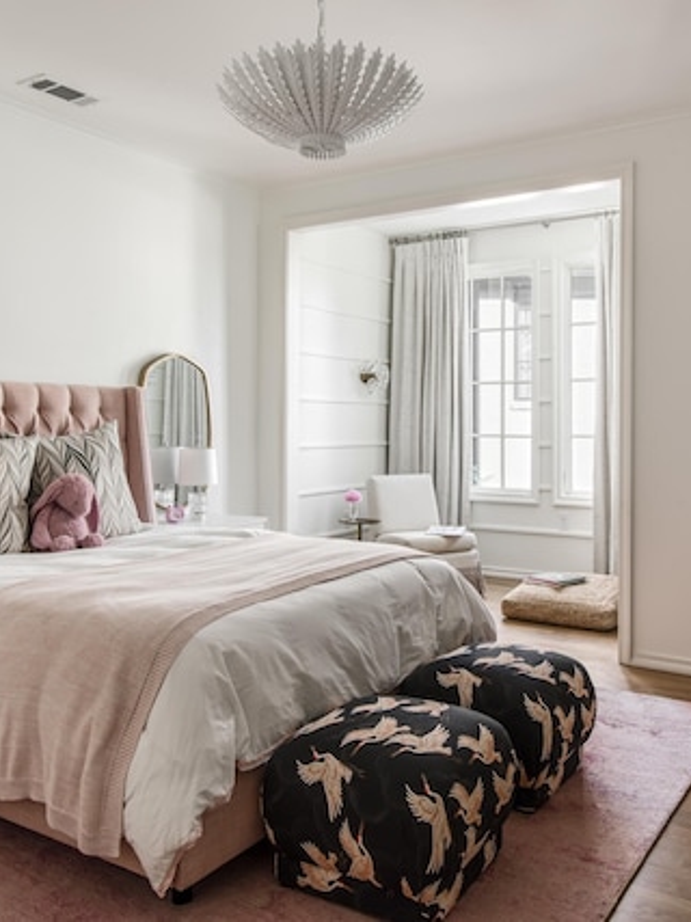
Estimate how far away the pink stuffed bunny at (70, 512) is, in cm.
351.8
